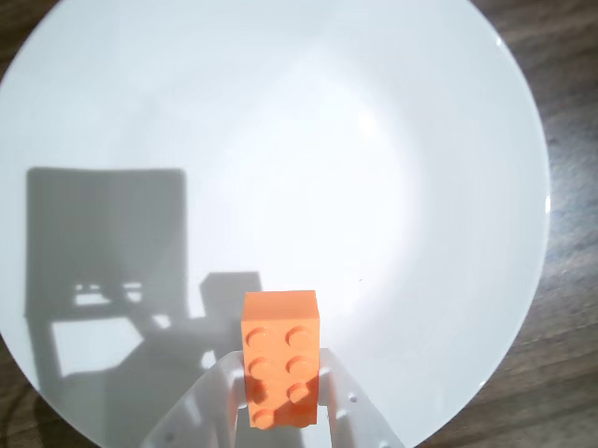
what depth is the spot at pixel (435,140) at Close to 4.3 in.
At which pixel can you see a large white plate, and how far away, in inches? (280,140), 4.7 in
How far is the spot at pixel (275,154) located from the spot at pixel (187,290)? approx 2.4 in
